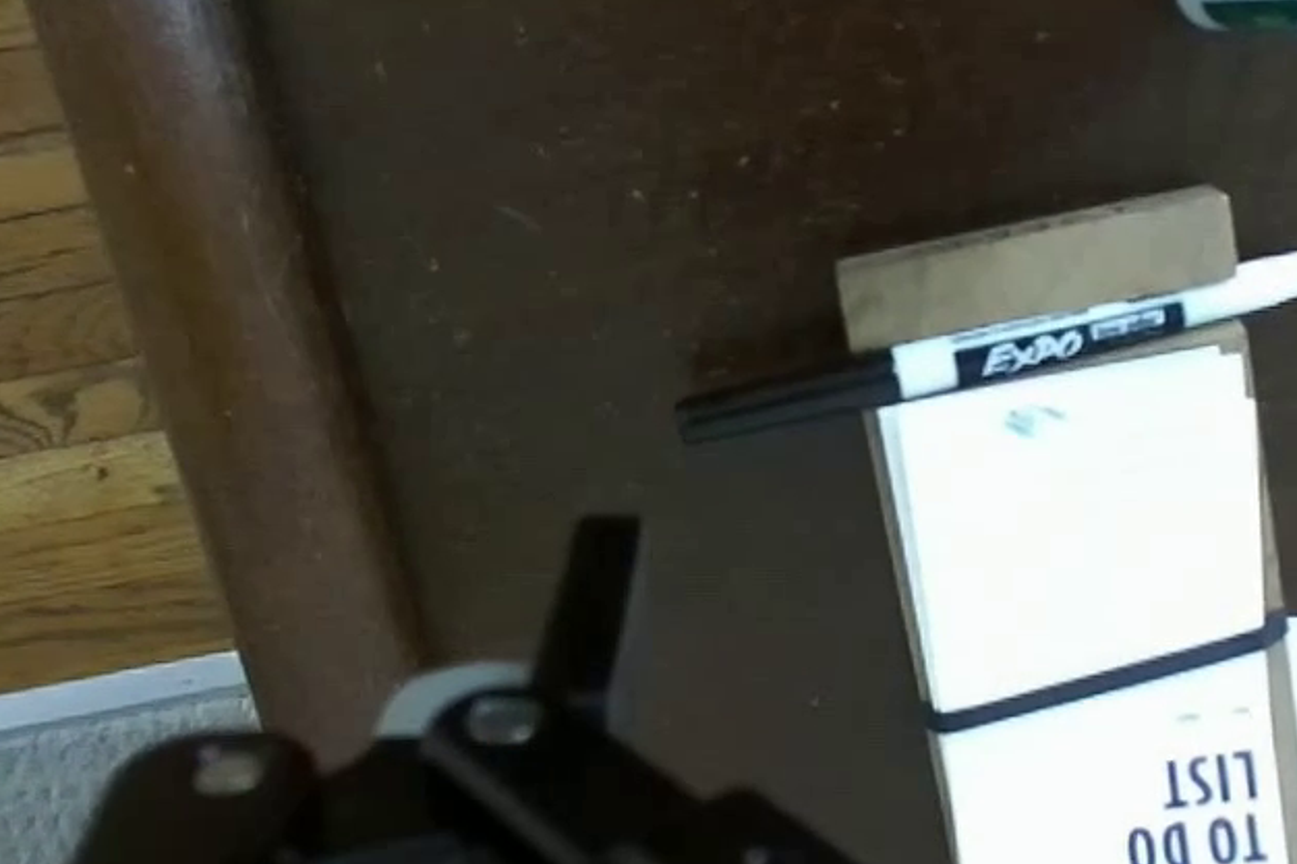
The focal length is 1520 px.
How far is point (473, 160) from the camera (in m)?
0.323
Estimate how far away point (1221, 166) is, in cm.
32.0
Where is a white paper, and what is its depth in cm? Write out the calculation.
Position in the image: (1070, 475)
Opposite edges: (903, 561), (1257, 495)
Apparent size = sqrt((1257 - 903)^2 + (561 - 495)^2) = 360 px
Actual size: about 7.5 cm
Depth = focal length * actual size / apparent size = 1520 * 7.5 / 360 = 31.7 cm
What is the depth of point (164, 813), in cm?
10.2
